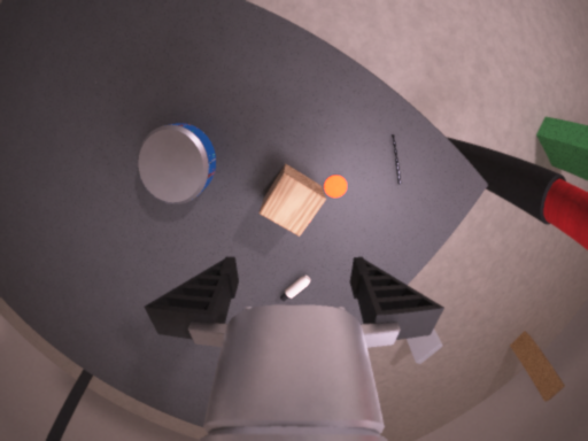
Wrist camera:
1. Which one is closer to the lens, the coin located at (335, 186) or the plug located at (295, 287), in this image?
the coin
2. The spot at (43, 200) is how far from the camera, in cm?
27.9cm
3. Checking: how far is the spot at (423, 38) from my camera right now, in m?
0.839m
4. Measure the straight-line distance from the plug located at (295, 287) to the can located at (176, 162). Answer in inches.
8.2in
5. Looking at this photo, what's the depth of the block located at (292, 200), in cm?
23.4cm
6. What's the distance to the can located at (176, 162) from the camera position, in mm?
229mm
